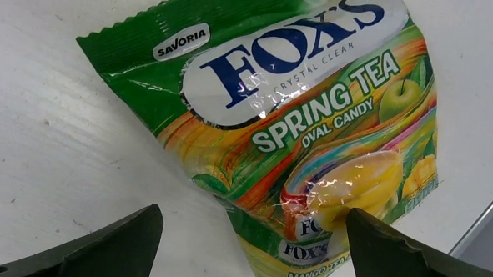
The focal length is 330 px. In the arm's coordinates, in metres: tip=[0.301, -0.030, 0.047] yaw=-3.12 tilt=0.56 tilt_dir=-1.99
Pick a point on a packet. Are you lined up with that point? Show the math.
Packet: at (286, 85)
Going straight down, the gripper lands at: (253, 214)
Gap right in the image ~ 0.011 m
Gap up in the image ~ 0.057 m
Image right, in the arm's axes = (cos(yaw), sin(yaw)) = (cos(-3.12), sin(-3.12)) = (-1.000, -0.022)
Image up, in the arm's axes = (-sin(yaw), cos(yaw)) = (0.022, -1.000)
Move = gap right * image right + gap up * image up = 0.011 * (-1.000, -0.022) + 0.057 * (0.022, -1.000) = (-0.010, -0.057) m
New position = tip + move = (0.301, -0.030) + (-0.010, -0.057) = (0.291, -0.087) m
Distance to move = sqrt((-0.010)**2 + (-0.057)**2) = 0.058 m
Lined up (within 0.02 m)? 0.058 >= 0.02, so no
